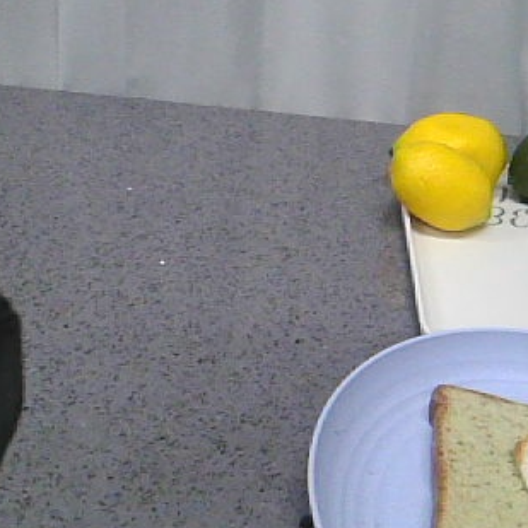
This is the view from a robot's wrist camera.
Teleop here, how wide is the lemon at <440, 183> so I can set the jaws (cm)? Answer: Around 7.1 cm, I'd say.
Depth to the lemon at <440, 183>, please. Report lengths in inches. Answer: The lemon at <440, 183> sits about 22.6 in away.
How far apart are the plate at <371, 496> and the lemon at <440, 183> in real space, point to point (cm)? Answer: Roughly 25.0 cm in a straight line.
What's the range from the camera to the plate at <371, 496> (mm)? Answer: 369 mm, roughly.
